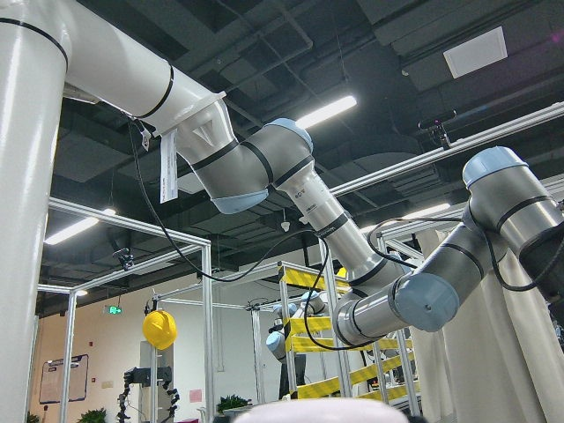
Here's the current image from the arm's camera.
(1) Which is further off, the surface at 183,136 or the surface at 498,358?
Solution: The surface at 498,358.
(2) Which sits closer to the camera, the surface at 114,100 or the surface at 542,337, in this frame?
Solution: The surface at 114,100.
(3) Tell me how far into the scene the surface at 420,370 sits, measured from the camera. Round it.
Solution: 81 inches.
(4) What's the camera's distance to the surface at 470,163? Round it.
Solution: 22 inches.
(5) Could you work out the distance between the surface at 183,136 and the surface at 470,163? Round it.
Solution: 20 inches.
